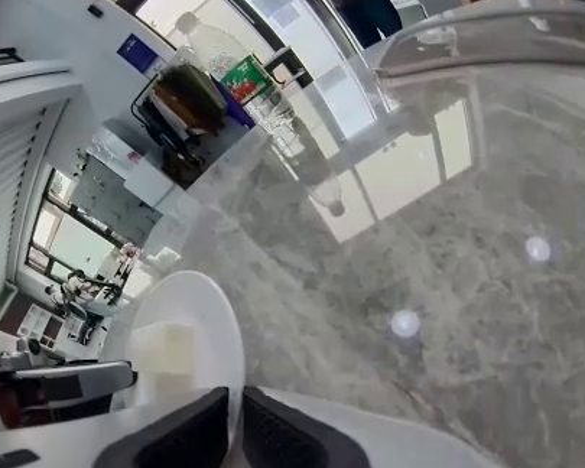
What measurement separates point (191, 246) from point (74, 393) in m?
0.23

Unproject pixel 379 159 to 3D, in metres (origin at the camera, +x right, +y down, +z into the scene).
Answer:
(0.072, -0.062, 0.184)

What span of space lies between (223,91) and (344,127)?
8.457 feet

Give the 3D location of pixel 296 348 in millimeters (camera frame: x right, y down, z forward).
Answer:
(5, 64, 114)

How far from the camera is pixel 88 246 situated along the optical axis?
10.661 ft

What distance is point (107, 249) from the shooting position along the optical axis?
339.4cm

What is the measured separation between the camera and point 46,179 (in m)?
2.27

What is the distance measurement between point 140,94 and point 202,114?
0.82m

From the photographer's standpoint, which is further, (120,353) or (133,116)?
(133,116)

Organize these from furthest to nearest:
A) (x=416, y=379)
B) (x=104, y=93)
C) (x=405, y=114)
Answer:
(x=104, y=93) → (x=405, y=114) → (x=416, y=379)

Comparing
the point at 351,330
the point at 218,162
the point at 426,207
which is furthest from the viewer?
the point at 218,162

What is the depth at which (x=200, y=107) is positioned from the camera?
2.22 m

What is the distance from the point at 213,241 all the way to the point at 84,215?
4622 millimetres

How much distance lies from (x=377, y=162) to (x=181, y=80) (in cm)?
275.8

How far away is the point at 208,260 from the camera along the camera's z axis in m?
0.23

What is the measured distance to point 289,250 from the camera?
0.17 m

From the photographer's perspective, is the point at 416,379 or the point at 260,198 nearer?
the point at 416,379

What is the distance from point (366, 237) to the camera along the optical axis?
14.2 centimetres

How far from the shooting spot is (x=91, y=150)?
76.94 inches

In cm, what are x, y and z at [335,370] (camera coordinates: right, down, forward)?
(2.5, 6.5, 9.6)

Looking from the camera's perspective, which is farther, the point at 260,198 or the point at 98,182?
the point at 98,182

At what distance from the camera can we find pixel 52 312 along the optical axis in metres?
3.20

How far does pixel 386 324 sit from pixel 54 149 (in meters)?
4.19
